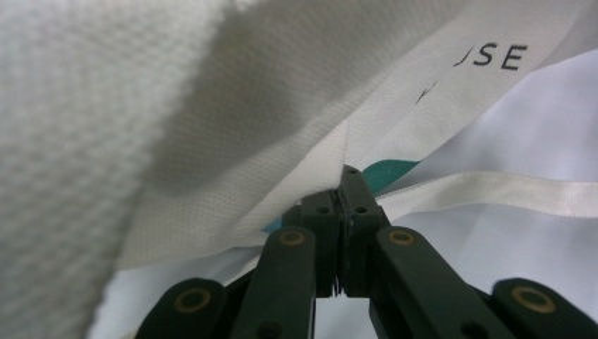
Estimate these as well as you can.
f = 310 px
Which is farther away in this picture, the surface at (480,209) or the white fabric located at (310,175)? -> the surface at (480,209)
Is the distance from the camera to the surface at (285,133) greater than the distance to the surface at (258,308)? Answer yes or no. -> yes
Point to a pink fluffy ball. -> not found
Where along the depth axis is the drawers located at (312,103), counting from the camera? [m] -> no drawers in view
